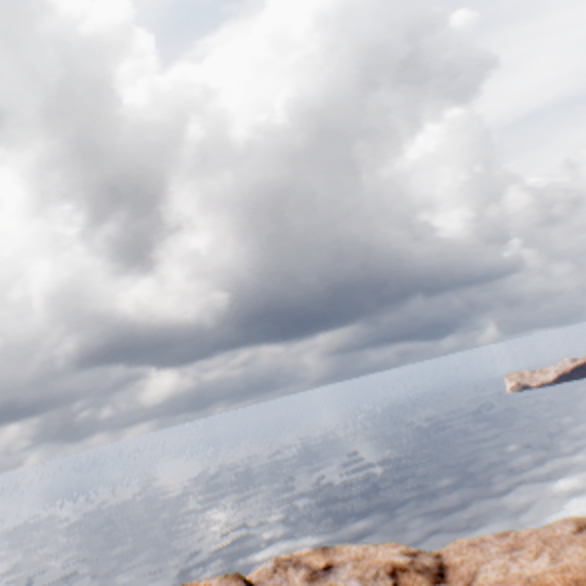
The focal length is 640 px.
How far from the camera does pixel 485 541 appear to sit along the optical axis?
53.1 metres

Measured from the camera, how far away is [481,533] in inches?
3459

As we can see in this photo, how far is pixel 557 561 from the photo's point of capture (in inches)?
1650

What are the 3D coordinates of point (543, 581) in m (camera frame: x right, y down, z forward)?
(11.37, 13.16, 36.67)

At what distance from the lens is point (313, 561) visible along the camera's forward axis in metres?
43.5

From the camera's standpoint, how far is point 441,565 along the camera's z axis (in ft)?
150

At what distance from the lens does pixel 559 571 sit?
3909 centimetres

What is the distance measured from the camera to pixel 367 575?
1706 inches

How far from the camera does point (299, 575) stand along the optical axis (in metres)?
41.3

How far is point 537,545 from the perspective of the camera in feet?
146
